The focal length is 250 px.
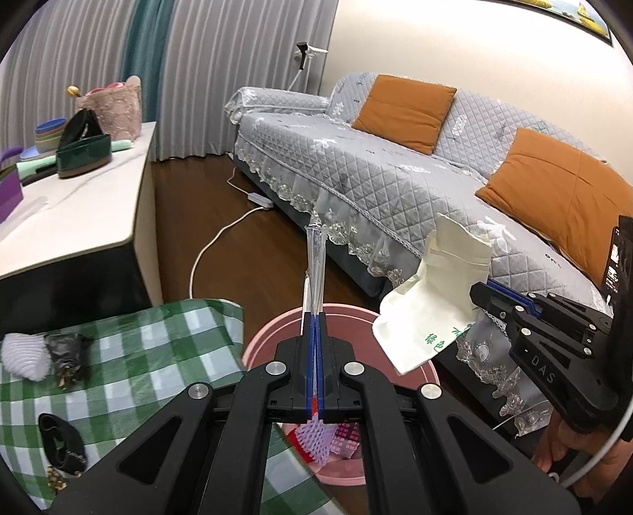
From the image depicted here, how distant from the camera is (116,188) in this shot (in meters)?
0.264

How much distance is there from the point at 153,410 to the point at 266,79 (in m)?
2.265

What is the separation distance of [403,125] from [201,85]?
154.3 centimetres

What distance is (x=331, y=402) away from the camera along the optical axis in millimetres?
69

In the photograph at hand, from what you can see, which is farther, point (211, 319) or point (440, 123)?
point (440, 123)

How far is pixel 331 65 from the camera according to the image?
1700 mm

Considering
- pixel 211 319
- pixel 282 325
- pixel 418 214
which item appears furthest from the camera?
pixel 418 214

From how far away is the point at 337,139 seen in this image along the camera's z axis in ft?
2.623

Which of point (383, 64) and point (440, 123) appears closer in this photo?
point (440, 123)

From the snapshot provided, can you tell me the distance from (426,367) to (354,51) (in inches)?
84.10

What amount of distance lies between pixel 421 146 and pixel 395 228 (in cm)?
69.5

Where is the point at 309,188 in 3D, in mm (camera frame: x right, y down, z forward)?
(-23, -238, 830)

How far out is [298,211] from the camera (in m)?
0.948

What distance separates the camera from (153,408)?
15.5cm

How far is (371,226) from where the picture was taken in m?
0.634

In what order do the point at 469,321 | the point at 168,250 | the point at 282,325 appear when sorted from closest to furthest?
the point at 469,321 < the point at 282,325 < the point at 168,250

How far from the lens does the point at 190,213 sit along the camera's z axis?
3.413 ft

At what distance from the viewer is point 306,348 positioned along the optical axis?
0.316 ft

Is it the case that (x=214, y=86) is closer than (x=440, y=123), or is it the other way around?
(x=440, y=123)

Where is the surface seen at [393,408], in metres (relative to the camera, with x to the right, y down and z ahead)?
(0.023, 0.044, 0.060)

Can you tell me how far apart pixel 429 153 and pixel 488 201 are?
0.595 metres

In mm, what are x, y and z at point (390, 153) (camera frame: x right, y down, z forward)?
(256, -359, 774)

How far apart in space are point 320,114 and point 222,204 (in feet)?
3.368
